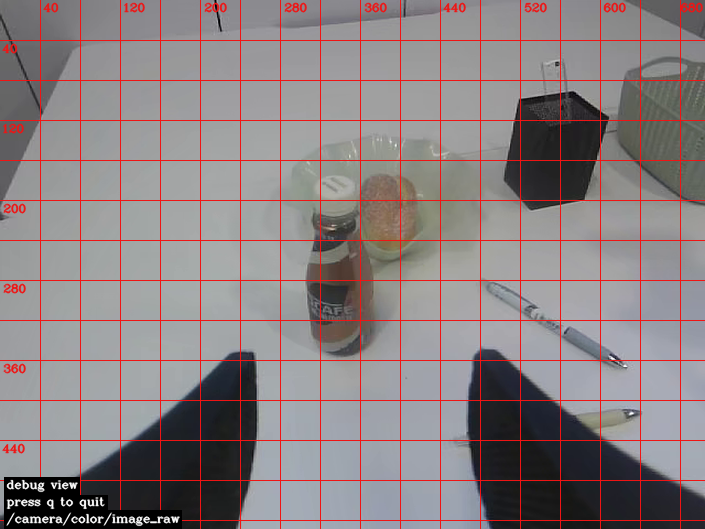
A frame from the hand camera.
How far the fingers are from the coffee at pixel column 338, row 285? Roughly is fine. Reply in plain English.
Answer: The coffee at pixel column 338, row 285 lies roughly 0.31 m from the fingertips.
